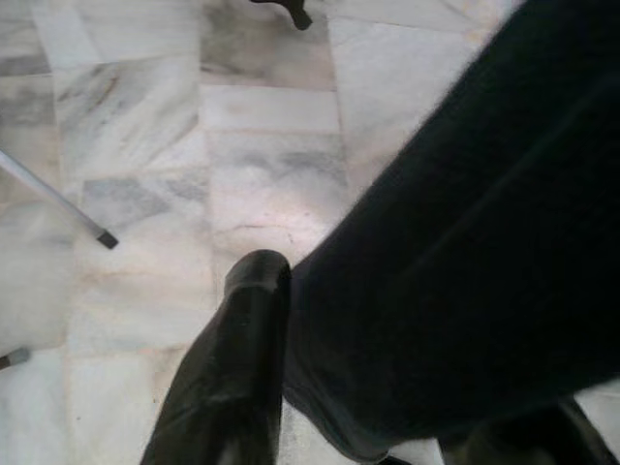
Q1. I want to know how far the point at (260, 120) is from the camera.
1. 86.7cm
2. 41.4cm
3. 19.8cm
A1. 1. 86.7cm

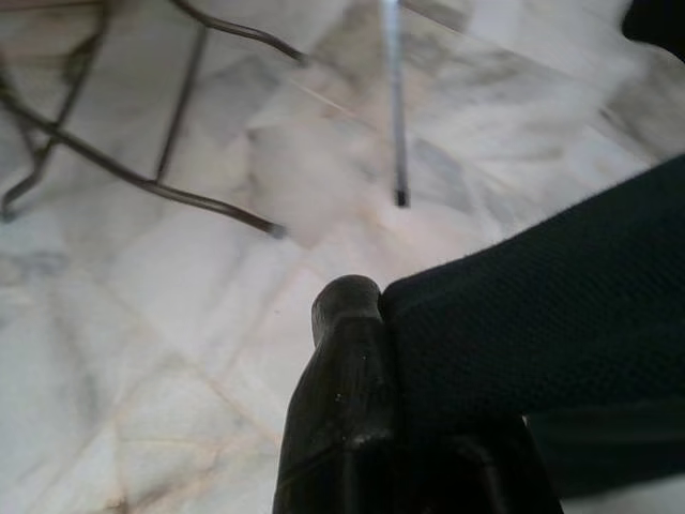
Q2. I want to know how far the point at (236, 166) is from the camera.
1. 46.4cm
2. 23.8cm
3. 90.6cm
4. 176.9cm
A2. 3. 90.6cm

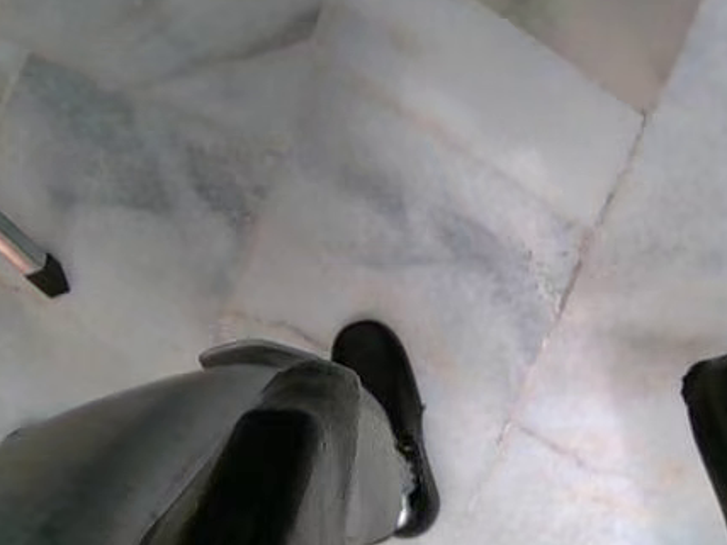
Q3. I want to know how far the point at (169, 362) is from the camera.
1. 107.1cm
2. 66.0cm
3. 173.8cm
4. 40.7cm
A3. 2. 66.0cm

